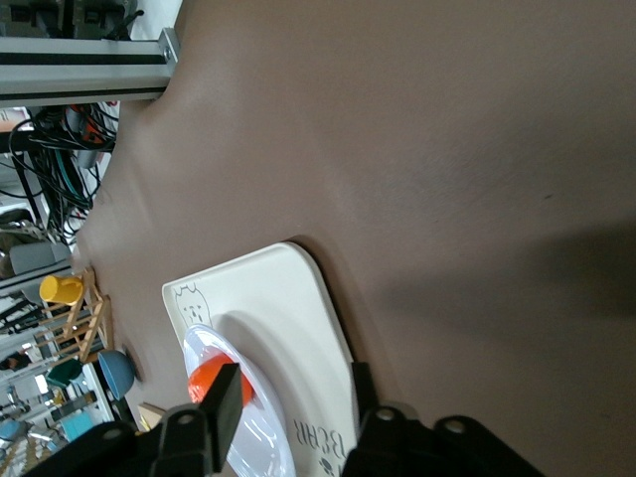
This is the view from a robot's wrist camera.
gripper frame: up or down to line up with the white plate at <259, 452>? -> Down.
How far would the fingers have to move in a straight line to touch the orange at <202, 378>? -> About 299 mm.
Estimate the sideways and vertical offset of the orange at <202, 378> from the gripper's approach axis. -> Left by 117 mm / down by 121 mm.
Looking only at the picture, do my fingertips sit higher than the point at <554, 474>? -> Yes.
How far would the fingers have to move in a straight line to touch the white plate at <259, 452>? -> About 405 mm.
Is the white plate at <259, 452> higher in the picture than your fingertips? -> No.
